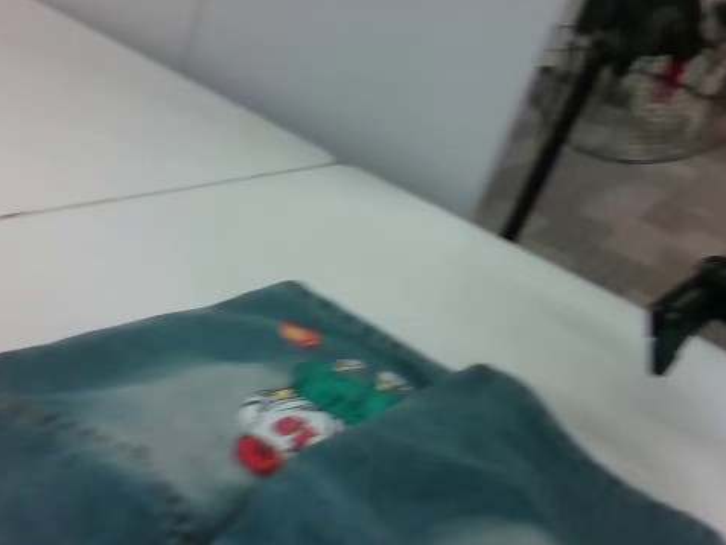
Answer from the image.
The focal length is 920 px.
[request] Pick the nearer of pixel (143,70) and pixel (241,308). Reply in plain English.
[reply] Pixel (241,308), it seems.
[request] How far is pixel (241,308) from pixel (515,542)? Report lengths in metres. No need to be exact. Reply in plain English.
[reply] Looks like 0.22 meters.
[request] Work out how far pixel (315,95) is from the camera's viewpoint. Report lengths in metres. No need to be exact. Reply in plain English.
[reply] 1.04 meters, roughly.
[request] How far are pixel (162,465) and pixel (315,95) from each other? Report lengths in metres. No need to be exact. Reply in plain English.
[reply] Straight line: 0.69 meters.
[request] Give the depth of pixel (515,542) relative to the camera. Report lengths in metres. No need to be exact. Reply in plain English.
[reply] I'd estimate 0.44 meters.
